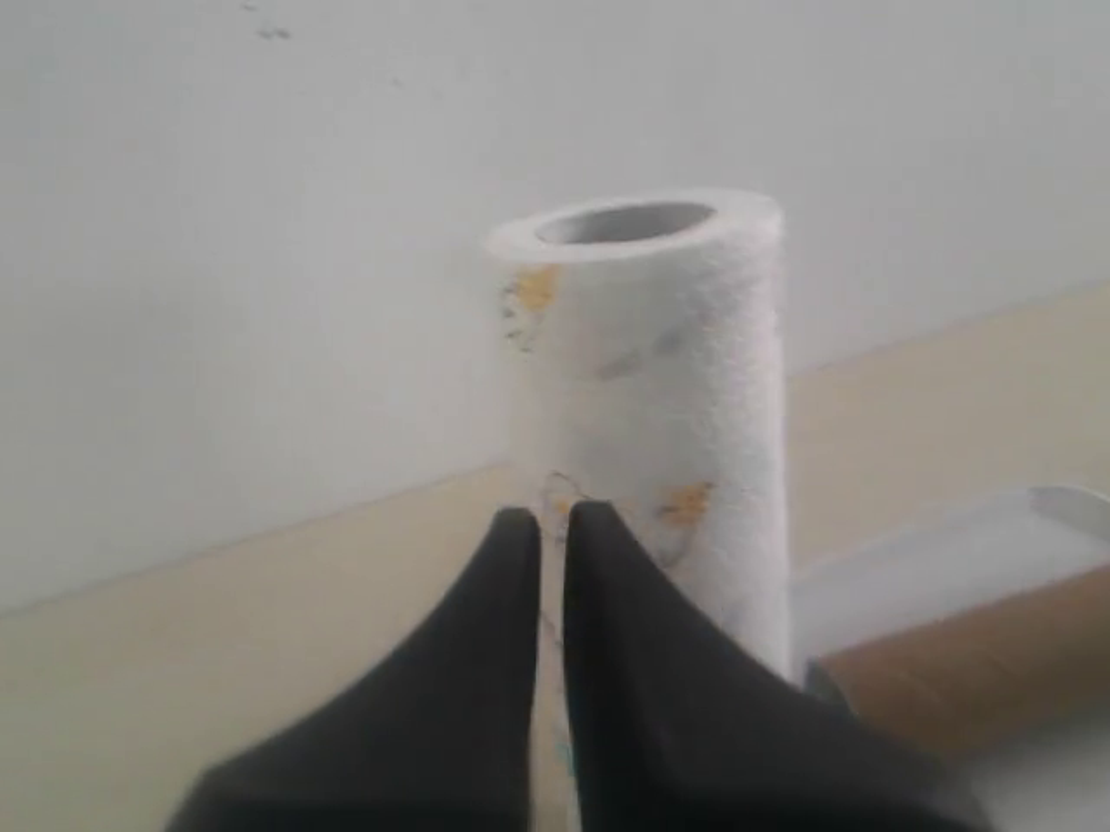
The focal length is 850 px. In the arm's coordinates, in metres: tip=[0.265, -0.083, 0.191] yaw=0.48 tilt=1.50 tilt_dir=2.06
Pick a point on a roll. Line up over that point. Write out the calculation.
Roll: at (659, 418)
Spot straight below the gripper: below the image
Gap right in the image ≈ 0.023 m
Gap up in the image ≈ 0.095 m
Image right, in the arm's axes = (cos(yaw), sin(yaw)) = (cos(0.48), sin(0.48)) = (0.887, 0.462)
Image up, in the arm's axes = (-sin(yaw), cos(yaw)) = (-0.462, 0.887)
Move = gap right * image right + gap up * image up = 0.023 * (0.887, 0.462) + 0.095 * (-0.462, 0.887) = (-0.023, 0.095) m
Goal = tip + move = (0.265, -0.083) + (-0.023, 0.095) = (0.242, 0.012) m
Distance to move = sqrt((-0.023)^2 + 0.095^2) = 0.098 m
Lined up to begin with (within 0.02 m)? 0.098 >= 0.02, so no
